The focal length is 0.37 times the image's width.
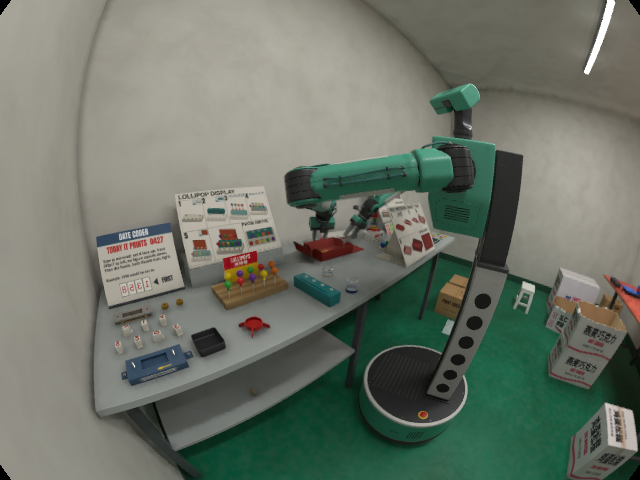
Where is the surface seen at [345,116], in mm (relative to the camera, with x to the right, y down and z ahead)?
(167, -808, 1392)

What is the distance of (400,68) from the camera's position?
5.548ft

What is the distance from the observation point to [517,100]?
200.3 cm

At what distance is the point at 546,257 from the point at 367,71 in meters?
3.205

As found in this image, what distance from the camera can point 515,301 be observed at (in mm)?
2080

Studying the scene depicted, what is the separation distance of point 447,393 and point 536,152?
10.437 feet

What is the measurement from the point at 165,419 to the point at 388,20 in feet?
9.964

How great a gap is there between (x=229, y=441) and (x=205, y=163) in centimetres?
134.9

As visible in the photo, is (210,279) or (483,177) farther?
(210,279)

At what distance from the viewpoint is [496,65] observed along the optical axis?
158.5 cm

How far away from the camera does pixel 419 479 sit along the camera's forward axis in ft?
2.026

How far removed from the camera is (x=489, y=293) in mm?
666

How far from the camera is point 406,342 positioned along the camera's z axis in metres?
1.644

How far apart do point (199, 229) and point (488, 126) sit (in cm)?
361.5

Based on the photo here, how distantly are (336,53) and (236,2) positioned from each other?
725mm

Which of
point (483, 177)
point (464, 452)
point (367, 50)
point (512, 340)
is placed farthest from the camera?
point (512, 340)

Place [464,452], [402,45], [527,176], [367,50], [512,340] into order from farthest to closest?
[527,176]
[402,45]
[512,340]
[367,50]
[464,452]

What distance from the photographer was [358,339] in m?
1.109

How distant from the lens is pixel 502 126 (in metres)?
2.295

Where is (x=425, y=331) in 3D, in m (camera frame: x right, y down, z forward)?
(0.895, 0.776, 1.760)

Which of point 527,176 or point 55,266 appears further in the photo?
point 527,176

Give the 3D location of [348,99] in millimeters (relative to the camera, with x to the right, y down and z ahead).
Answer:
(189, -934, 1369)

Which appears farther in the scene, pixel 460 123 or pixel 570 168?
pixel 570 168
